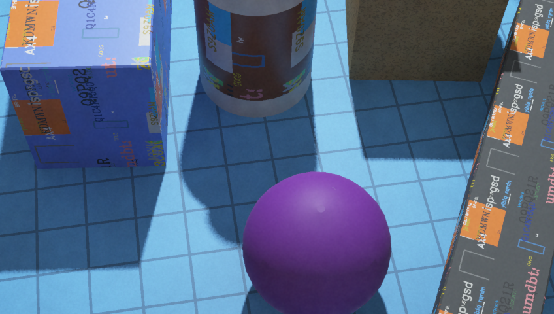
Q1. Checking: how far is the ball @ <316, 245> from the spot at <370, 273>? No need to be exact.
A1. 28 mm

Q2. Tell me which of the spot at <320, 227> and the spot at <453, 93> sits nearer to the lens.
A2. the spot at <320, 227>

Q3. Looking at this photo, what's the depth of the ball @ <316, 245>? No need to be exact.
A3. 366 mm

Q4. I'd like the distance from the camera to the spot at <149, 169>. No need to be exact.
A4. 460 mm

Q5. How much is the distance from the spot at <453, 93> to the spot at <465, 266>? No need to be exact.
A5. 135 mm

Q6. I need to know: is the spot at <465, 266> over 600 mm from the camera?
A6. no

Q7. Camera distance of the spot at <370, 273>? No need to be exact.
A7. 376 mm

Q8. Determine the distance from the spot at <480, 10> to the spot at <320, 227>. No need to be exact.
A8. 154 mm

